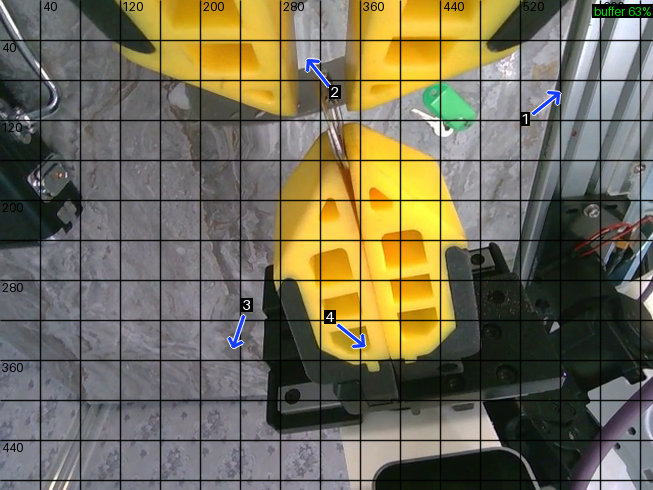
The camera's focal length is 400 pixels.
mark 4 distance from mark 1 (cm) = 30.1
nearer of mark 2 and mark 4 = mark 4
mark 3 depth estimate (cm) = 57.9
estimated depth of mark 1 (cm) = 31.2
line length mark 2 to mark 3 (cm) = 42.0
